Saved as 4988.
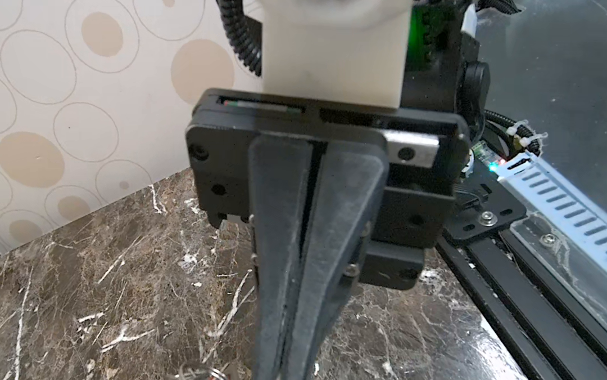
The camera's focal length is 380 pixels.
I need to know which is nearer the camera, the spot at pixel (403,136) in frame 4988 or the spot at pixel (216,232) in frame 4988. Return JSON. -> {"estimate": "spot at pixel (403,136) in frame 4988"}
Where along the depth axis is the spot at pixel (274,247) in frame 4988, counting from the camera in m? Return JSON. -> {"estimate_m": 0.110}
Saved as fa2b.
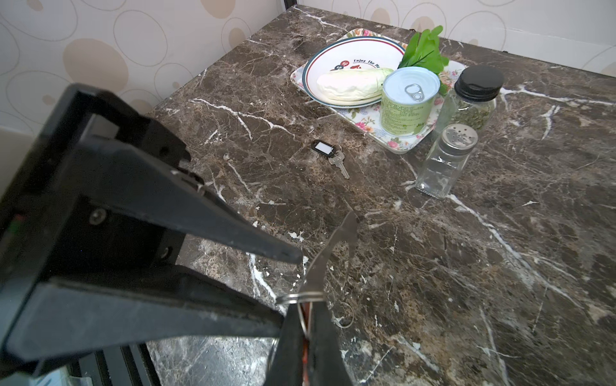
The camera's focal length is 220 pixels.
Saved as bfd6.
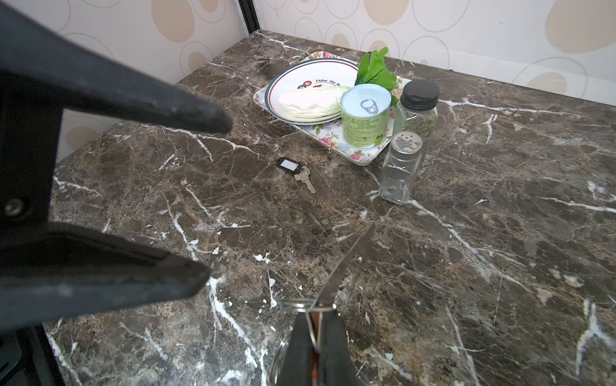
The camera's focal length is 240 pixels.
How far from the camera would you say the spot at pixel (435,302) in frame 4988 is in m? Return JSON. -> {"estimate_m": 0.339}
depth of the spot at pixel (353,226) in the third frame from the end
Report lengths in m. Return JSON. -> {"estimate_m": 0.114}
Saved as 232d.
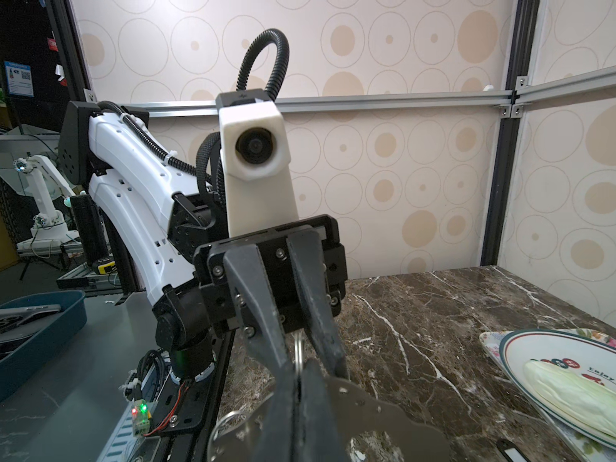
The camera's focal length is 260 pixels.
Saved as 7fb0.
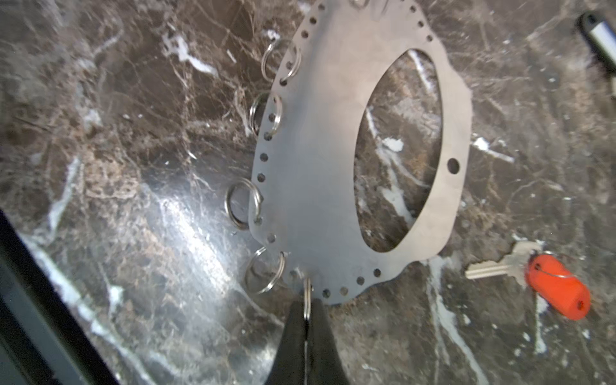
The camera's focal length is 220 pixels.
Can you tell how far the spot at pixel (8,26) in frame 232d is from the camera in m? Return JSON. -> {"estimate_m": 0.543}
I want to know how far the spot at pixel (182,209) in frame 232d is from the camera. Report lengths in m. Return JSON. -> {"estimate_m": 0.279}
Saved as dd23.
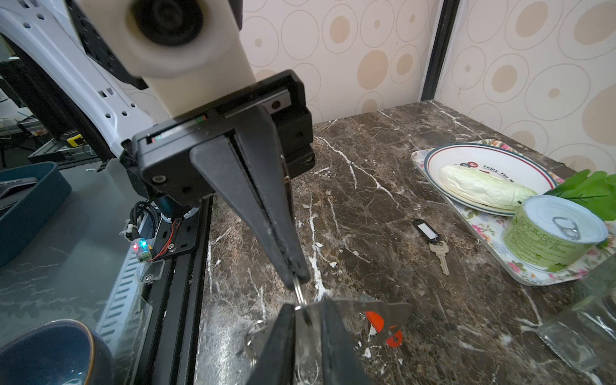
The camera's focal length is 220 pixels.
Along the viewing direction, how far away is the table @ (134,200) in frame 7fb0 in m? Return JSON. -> {"estimate_m": 0.107}
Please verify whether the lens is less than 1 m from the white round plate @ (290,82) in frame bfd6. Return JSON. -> {"estimate": true}
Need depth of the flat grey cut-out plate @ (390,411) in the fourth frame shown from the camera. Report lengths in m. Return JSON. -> {"estimate_m": 0.079}
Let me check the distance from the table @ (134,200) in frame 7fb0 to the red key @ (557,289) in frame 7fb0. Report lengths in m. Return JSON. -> {"estimate_m": 0.240}
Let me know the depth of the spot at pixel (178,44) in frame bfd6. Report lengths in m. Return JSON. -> {"estimate_m": 0.639}
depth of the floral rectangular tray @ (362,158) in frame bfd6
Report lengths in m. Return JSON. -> {"estimate_m": 0.365}
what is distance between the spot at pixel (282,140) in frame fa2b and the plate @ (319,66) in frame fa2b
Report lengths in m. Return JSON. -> {"estimate_m": 0.179}
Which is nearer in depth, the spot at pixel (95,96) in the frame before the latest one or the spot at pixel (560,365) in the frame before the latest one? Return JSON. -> {"estimate": "spot at pixel (95,96) in the frame before the latest one"}
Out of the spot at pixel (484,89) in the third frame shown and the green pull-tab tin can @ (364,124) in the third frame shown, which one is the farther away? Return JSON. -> {"estimate": "spot at pixel (484,89) in the third frame shown"}
